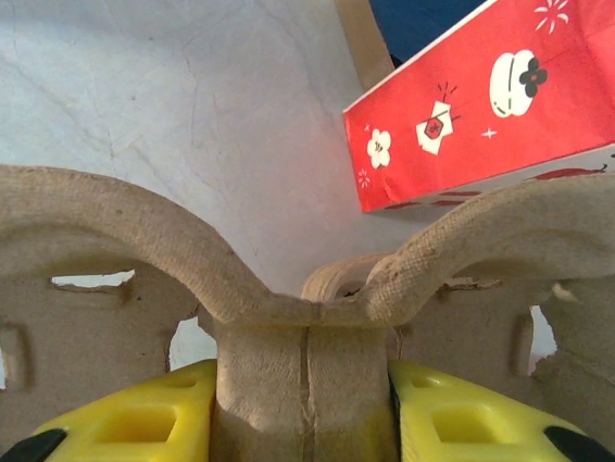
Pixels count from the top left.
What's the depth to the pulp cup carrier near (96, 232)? 6.5 centimeters
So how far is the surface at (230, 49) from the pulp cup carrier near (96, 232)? 38.6 centimeters
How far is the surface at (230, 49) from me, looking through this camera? 40.6 centimeters
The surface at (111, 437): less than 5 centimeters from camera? no
